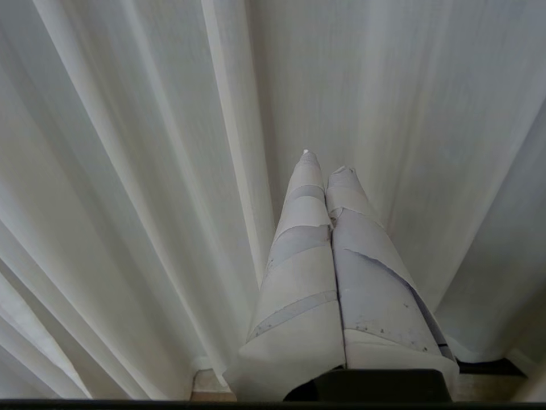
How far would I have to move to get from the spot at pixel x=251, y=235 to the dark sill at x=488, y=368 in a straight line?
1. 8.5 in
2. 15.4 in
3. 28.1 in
3
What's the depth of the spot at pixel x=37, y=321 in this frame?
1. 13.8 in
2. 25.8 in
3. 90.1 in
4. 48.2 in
2
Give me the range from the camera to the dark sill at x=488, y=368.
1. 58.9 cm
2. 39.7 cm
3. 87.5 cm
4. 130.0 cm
3
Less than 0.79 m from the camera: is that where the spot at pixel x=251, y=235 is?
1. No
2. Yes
2
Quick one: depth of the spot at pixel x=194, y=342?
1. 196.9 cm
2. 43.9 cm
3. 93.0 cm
3
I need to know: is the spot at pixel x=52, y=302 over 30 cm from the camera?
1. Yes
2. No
1
